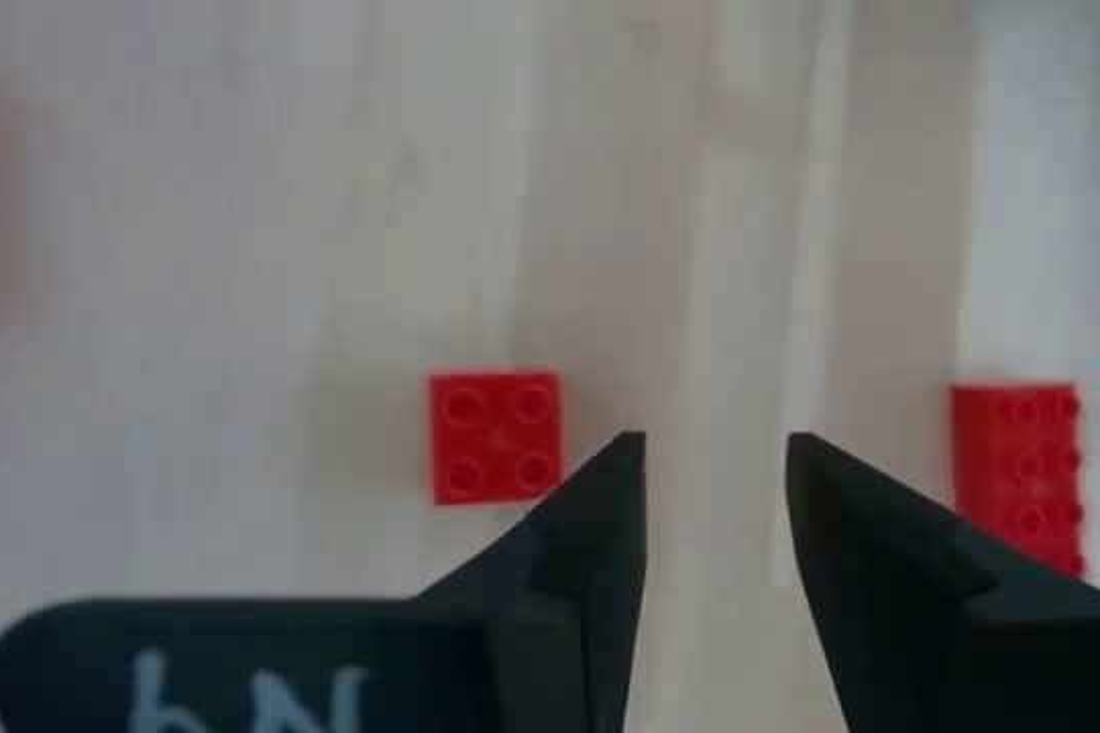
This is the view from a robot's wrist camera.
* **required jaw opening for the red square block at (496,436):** 3 centimetres
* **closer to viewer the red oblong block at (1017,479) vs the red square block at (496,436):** the red square block
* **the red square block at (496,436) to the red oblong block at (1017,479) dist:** 15 centimetres
